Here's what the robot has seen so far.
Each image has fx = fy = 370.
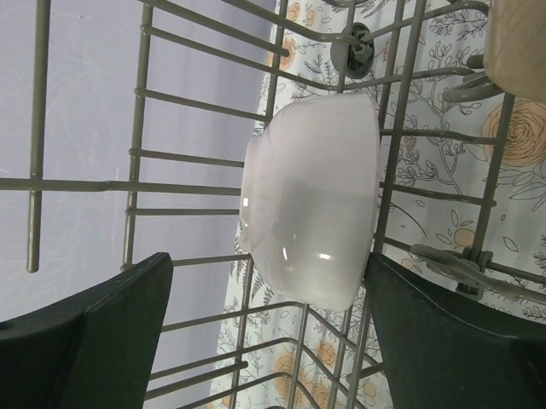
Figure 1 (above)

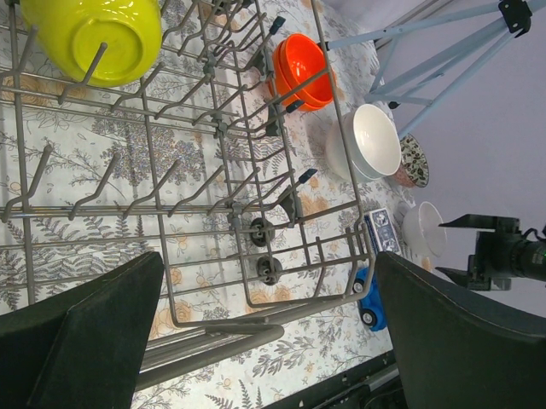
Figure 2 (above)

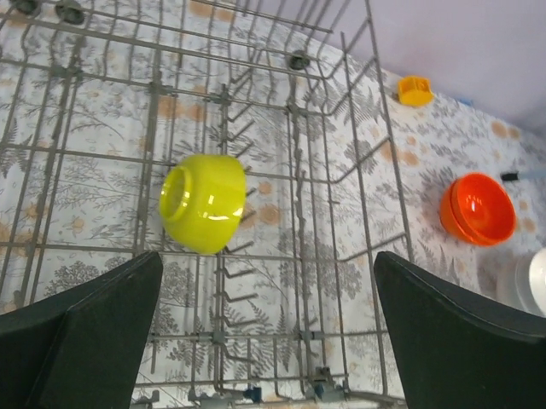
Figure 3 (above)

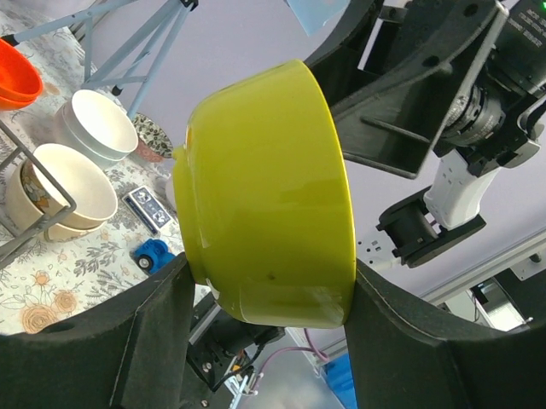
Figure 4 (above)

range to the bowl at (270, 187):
4.3 inches.
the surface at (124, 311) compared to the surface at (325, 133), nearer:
The surface at (124, 311).
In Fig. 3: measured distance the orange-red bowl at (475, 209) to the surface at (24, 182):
24.4 inches.
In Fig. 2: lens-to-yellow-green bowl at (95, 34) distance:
11.4 inches.
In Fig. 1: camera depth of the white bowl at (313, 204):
5.5 inches.
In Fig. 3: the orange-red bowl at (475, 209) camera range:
22.4 inches.
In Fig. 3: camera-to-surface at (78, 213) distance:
16.5 inches.
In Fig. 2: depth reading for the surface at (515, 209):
27.8 inches.
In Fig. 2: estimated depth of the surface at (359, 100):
30.2 inches.
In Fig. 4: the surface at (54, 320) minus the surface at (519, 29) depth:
6.4 inches.
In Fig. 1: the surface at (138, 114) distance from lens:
7.0 inches.
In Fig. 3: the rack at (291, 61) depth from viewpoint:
23.6 inches.
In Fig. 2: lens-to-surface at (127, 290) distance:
4.4 inches.
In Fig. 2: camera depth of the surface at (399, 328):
4.7 inches.
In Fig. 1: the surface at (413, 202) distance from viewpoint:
9.5 inches.
